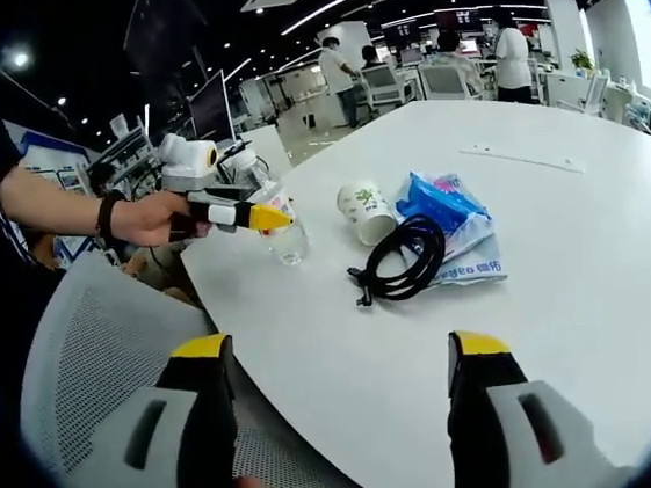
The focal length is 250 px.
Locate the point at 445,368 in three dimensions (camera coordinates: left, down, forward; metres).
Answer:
(-0.101, 0.109, 0.175)

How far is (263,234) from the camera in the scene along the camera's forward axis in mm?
323

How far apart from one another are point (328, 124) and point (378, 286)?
4738 millimetres

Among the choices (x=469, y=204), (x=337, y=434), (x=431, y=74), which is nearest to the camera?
(x=337, y=434)

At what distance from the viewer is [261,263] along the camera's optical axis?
0.392 m

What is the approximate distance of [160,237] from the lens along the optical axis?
276 millimetres

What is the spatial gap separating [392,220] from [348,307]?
4.89 inches

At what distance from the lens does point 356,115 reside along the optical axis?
11.019 ft

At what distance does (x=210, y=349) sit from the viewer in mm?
91

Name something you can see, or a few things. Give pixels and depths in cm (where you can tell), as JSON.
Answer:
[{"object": "round white table", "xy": [566, 261]}, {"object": "coiled black cable", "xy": [400, 263]}, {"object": "thin white strip", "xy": [518, 161], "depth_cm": 35.7}, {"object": "paper cup", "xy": [363, 211], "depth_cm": 30.7}, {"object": "blue packet", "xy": [442, 218], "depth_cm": 27.4}, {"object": "grey mesh chair", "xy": [86, 354]}]

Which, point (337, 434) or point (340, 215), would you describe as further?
point (340, 215)

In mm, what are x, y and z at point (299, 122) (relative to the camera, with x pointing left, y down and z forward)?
(549, -2491, 4587)

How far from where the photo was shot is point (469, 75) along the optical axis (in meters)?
1.430

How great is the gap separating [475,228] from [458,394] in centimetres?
21.6

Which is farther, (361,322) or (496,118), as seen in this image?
(496,118)

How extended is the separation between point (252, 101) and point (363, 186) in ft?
18.333

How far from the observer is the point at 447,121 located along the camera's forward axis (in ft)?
2.113

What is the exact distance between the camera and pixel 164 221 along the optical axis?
270 mm
